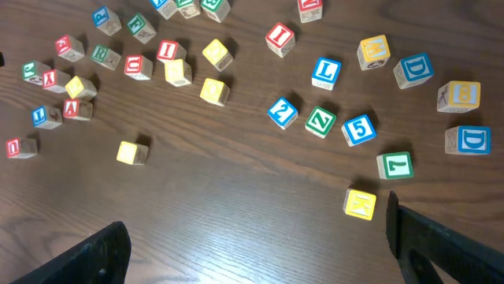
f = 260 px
Question: To get the yellow cube at column 359, row 203 onto the blue-lettered cube at column 327, row 67, is the required image direction down or up?
Options: up | down
Answer: up

Question: Name the horizontal side of the gripper, as seen in the picture, where the blue-lettered cube at column 327, row 67 is.
Options: left | right
Answer: right

Question: Quick check: is the yellow cube at column 359, row 203 to the right of the end effector?
Options: Yes | No
Answer: Yes

